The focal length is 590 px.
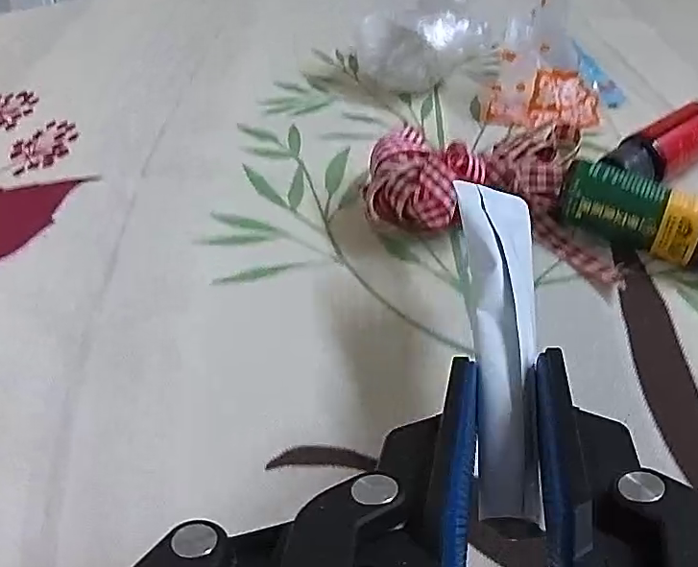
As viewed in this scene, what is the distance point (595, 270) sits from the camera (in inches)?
7.19

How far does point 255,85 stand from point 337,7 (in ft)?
0.359

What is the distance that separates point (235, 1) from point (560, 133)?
25.2 centimetres

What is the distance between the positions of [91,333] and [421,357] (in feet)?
0.347

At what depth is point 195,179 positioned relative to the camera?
0.749ft

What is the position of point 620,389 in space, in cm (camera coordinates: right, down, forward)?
(7.5, 3.1, 15.2)

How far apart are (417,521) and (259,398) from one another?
89mm

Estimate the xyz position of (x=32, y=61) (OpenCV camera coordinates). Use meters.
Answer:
(-0.220, -0.134, 0.331)

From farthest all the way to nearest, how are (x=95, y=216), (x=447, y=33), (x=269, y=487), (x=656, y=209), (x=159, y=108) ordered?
(x=159, y=108) → (x=447, y=33) → (x=95, y=216) → (x=656, y=209) → (x=269, y=487)

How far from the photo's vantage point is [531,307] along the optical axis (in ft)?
0.427

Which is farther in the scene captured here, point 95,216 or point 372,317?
point 95,216

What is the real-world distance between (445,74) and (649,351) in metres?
0.163

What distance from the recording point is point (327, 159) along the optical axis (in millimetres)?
232

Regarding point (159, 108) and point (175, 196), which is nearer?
point (175, 196)

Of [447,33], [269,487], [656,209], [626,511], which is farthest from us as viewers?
[447,33]

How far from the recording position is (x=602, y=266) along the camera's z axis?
0.184 meters

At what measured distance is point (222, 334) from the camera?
0.176m

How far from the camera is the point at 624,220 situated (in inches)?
6.98

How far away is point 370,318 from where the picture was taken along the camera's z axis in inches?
6.95

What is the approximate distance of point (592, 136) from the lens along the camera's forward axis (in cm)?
23.6

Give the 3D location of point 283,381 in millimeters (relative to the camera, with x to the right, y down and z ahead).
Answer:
(-19, 27, 163)

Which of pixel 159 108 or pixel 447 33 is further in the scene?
pixel 159 108

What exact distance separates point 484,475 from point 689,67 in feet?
0.961
